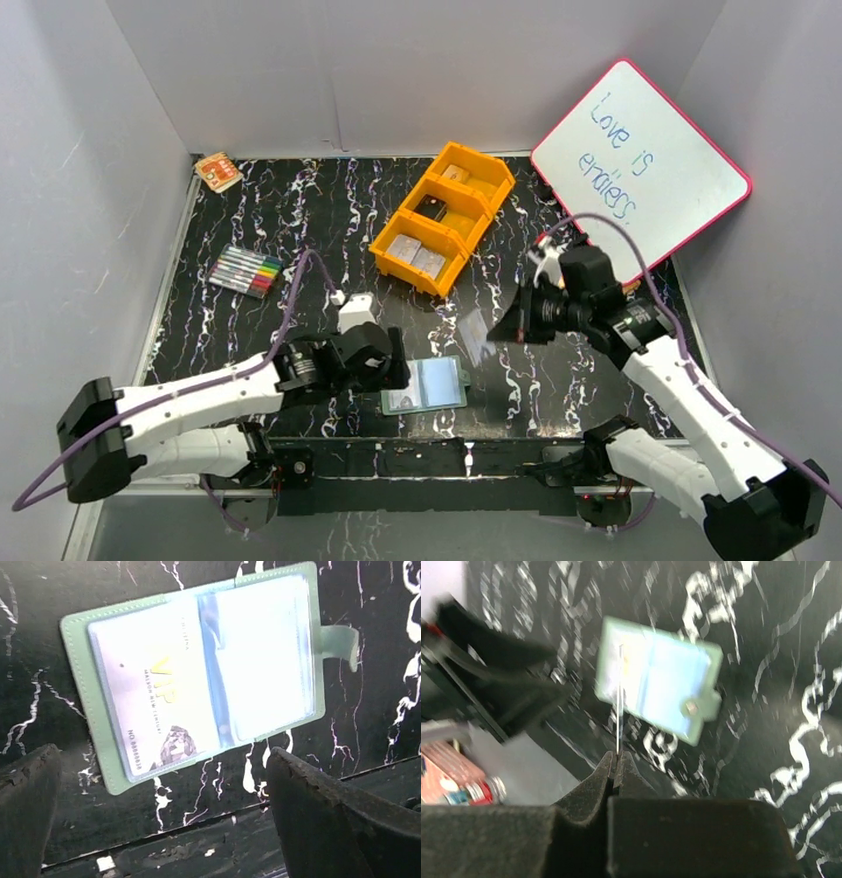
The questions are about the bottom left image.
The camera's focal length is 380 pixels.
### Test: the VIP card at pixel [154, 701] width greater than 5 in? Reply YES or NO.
NO

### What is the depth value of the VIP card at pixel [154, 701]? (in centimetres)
21.6 cm

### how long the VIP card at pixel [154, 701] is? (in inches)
3.5 in

